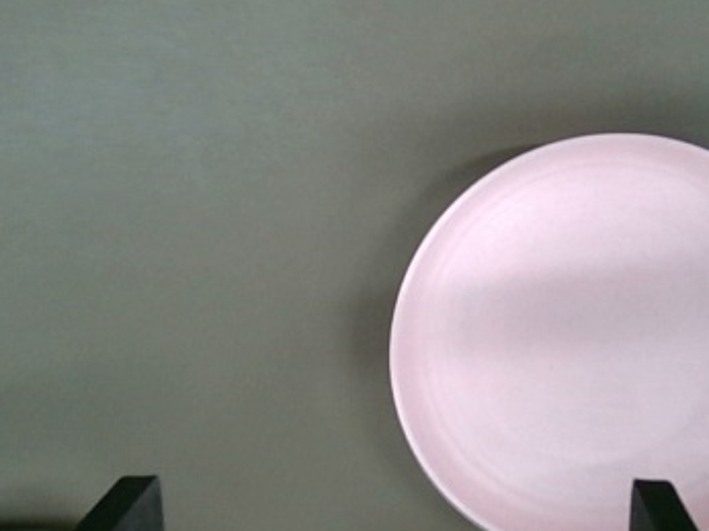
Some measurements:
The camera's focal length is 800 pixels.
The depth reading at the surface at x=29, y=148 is 37.3 cm.
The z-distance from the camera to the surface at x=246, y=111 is 36.3 cm.
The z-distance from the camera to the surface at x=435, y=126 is 36.0 cm.
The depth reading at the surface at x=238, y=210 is 37.3 cm.
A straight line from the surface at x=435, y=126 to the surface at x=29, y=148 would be 18.3 cm long.
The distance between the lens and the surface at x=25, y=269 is 38.5 cm.
